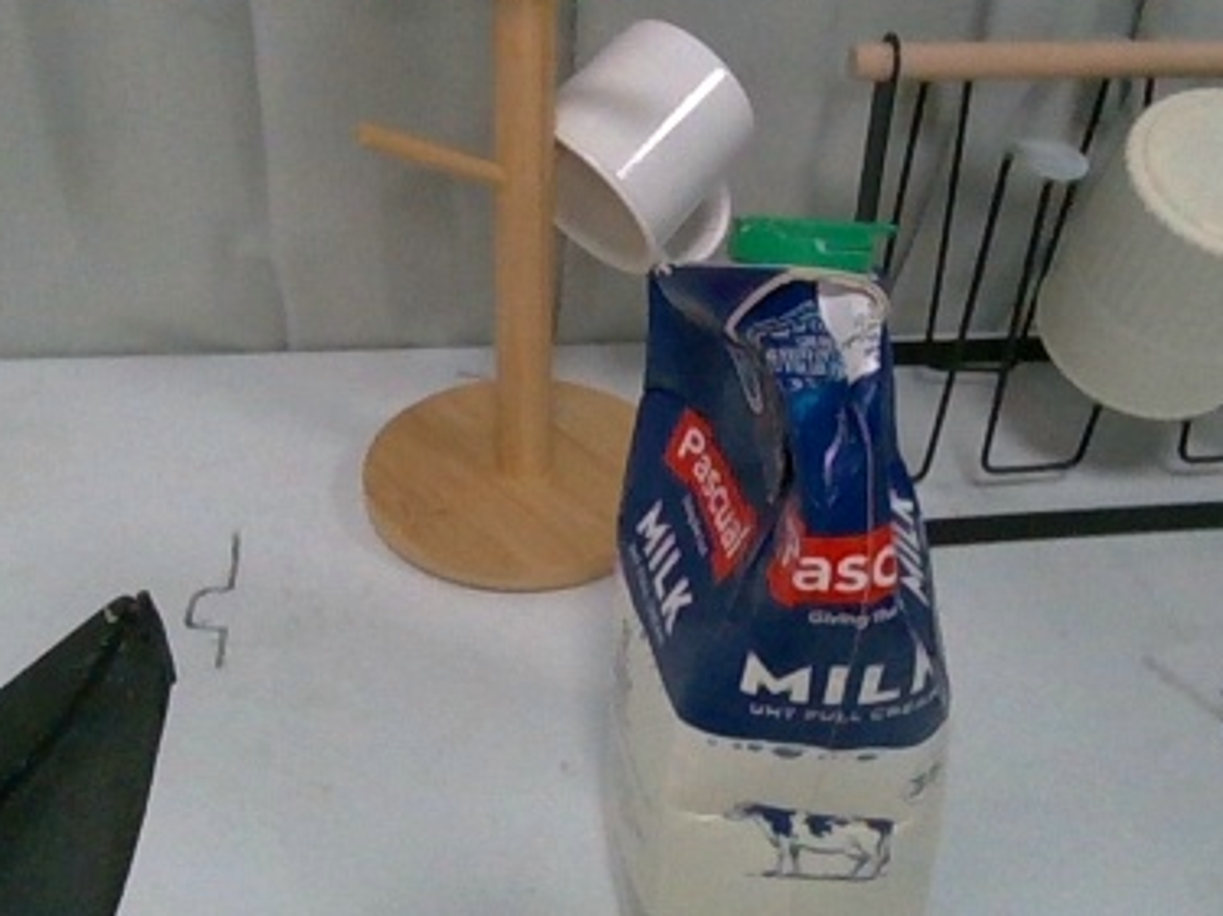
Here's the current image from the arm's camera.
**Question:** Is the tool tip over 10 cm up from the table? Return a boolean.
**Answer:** True.

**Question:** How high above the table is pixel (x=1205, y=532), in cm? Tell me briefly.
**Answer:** Its height is 0.0 cm.

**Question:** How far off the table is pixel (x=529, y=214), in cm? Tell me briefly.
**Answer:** It's 13.0 cm up.

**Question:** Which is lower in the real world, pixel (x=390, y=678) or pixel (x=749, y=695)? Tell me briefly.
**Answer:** Pixel (x=390, y=678) is lower.

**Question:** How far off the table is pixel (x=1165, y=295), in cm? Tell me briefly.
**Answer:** Its height is 12.0 cm.

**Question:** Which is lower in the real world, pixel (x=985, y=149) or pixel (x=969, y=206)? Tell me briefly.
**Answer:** Pixel (x=969, y=206) is lower.

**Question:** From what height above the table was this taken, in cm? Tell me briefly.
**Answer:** It's 33.1 cm up.

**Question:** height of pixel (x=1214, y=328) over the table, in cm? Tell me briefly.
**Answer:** It's 11.0 cm up.

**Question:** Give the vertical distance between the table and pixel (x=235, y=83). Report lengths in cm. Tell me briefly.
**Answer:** Its height is 14.1 cm.

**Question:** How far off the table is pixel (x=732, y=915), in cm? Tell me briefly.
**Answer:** Its height is 4.6 cm.

